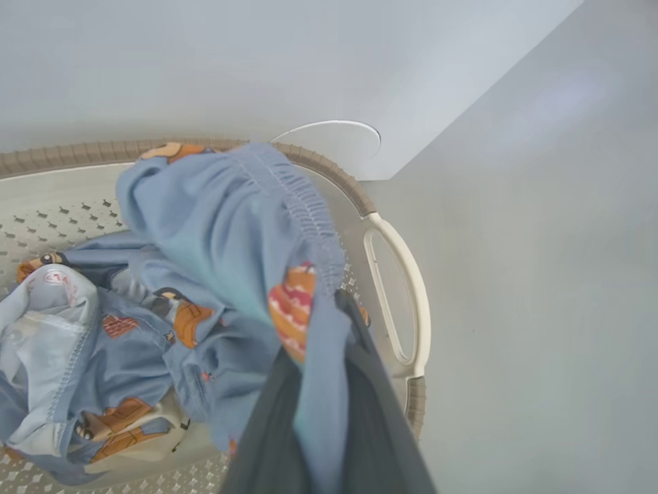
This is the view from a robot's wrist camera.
Tell which is farther away: the spot at x=97, y=47 or the spot at x=407, y=84. the spot at x=407, y=84
Which one is more in the foreground, the spot at x=445, y=423 or the spot at x=103, y=83? the spot at x=103, y=83
For the spot at x=444, y=223 and the spot at x=25, y=116, how much farther from the camera is the first? Don't use digits. twenty-eight centimetres
